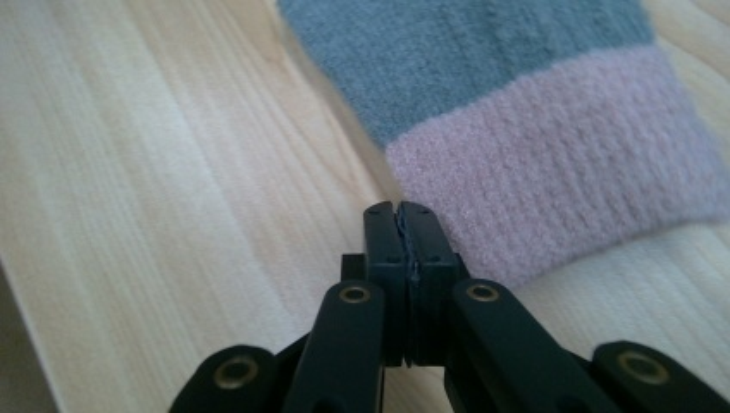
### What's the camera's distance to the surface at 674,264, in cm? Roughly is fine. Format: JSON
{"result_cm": 11}

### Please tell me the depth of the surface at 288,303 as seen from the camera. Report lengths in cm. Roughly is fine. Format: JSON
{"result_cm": 12}

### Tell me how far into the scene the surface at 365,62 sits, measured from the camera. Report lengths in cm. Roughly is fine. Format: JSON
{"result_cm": 11}

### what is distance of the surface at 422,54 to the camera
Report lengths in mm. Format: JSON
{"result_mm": 103}

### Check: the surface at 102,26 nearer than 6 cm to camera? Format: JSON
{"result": false}

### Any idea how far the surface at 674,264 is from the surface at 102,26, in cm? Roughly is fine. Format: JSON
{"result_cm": 21}

